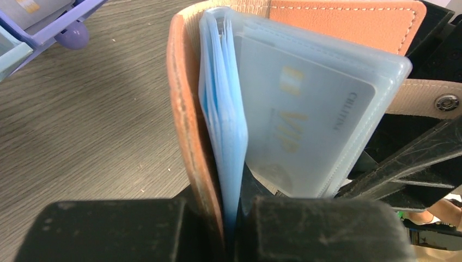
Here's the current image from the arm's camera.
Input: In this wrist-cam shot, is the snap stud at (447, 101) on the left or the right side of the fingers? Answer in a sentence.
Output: Relative to the gripper, the snap stud at (447, 101) is on the right.
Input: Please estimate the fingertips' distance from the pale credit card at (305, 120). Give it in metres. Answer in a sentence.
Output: The Euclidean distance from the gripper fingertips to the pale credit card at (305, 120) is 0.068 m.
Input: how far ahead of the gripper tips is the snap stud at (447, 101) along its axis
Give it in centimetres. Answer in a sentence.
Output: The forward distance from the fingertips along the gripper's pointing direction to the snap stud at (447, 101) is 0.9 cm.
